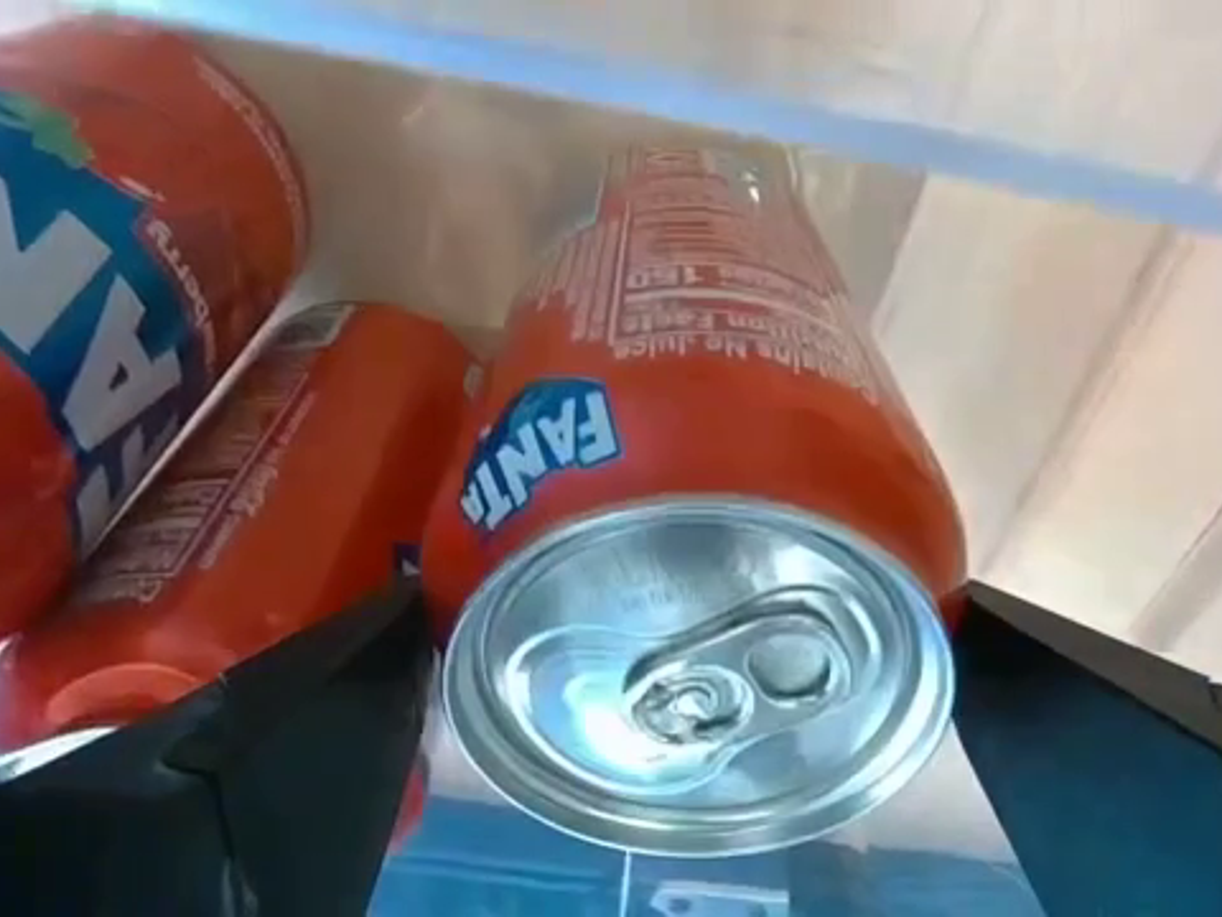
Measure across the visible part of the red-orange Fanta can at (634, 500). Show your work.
True size ≈ 5.9 cm
Edge pixels: (436, 500), (953, 500)
Size in the image = 953 − 436 = 517 px
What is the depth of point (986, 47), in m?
0.163
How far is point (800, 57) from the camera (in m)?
0.165
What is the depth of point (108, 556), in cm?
11.6
